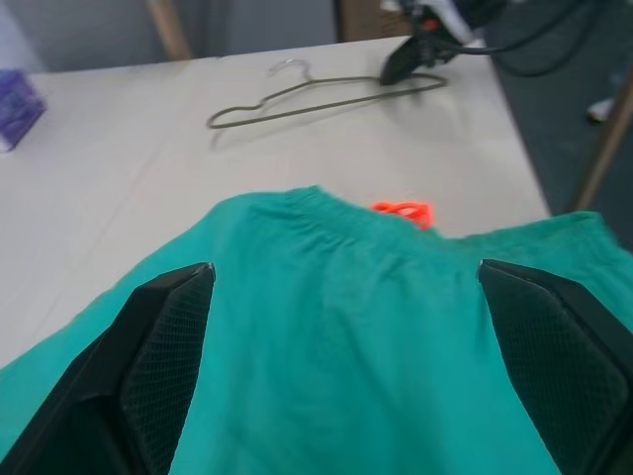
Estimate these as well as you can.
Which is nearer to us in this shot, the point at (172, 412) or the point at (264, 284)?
The point at (172, 412)
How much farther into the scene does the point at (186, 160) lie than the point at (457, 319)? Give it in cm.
Around 19.3 cm
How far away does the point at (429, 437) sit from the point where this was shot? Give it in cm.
Around 17.8 cm
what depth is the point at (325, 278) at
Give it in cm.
Around 25.3 cm
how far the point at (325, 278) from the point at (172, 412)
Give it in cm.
Around 18.2 cm
